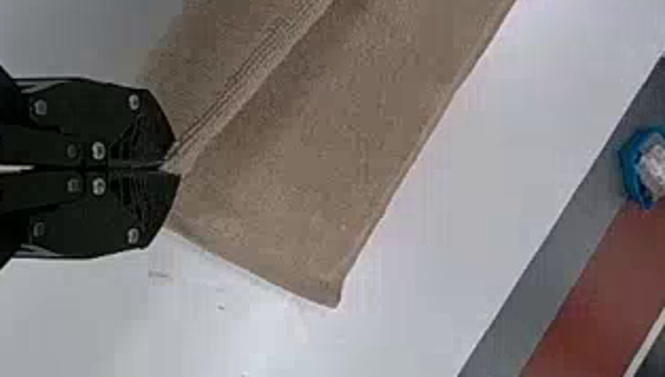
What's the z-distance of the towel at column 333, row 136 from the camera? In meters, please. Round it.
0.33 m
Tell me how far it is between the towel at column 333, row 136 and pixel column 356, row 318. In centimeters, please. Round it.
16 cm
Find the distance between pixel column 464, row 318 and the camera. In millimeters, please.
444 mm
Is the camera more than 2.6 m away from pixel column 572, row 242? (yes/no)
No
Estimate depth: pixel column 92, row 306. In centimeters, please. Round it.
28 cm
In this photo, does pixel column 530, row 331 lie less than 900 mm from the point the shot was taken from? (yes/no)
No
